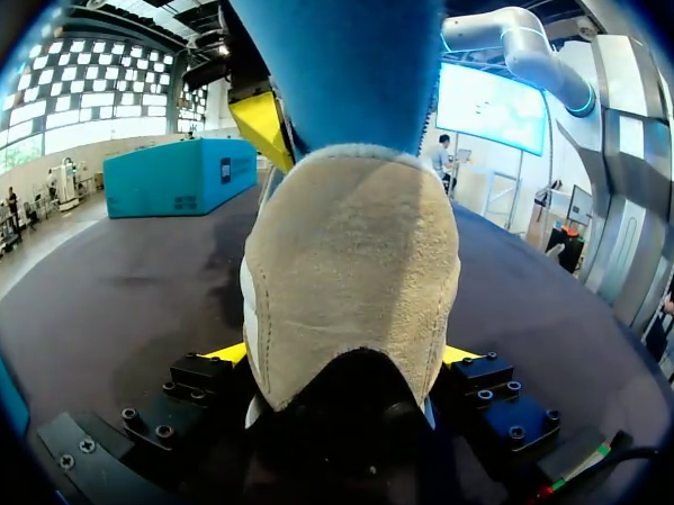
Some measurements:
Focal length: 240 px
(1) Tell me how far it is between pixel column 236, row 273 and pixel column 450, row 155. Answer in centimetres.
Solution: ~409 cm
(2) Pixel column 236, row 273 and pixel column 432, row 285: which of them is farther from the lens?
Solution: pixel column 236, row 273
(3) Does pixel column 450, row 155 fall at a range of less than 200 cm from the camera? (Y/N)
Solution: N
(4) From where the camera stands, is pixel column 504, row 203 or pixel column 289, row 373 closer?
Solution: pixel column 289, row 373
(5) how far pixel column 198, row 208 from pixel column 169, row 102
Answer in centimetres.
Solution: ~697 cm
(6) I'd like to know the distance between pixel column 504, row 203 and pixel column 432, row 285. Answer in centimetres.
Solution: ~366 cm
